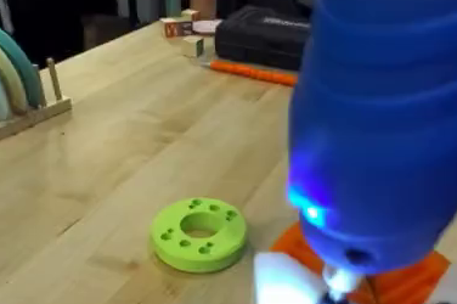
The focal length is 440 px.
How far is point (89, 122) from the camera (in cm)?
60.6
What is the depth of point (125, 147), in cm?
55.4
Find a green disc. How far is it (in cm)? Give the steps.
Pixel: (199, 228)
Edges: (151, 235), (246, 235)
Apparent size = 246 - 151 = 95 px
Actual size ≈ 8.6 cm
Distance from the camera = focal length · actual size / apparent size = 440 · 8.6 / 95 = 39.8 cm
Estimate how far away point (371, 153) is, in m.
0.082
